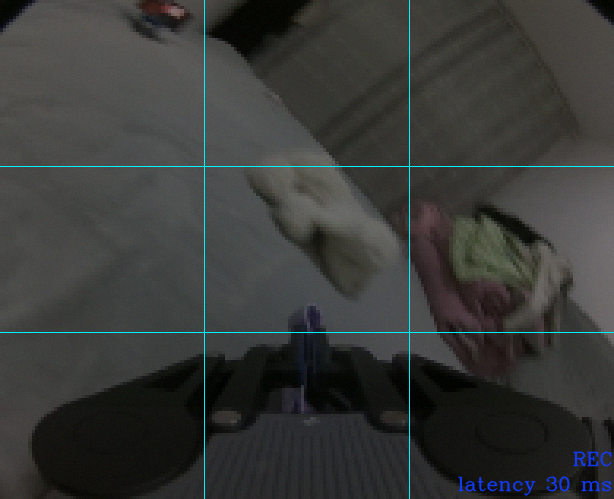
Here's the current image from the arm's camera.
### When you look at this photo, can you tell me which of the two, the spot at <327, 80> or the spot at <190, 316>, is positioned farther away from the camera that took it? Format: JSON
{"value": "spot at <327, 80>"}

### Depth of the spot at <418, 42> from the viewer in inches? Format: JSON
{"value_in": 64.9}

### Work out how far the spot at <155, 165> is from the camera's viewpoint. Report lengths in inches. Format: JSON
{"value_in": 10.1}

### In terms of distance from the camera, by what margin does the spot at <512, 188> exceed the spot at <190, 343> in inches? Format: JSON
{"value_in": 75.9}

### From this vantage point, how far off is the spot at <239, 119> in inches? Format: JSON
{"value_in": 22.2}

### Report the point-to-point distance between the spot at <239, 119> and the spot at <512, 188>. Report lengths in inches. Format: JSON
{"value_in": 102.7}

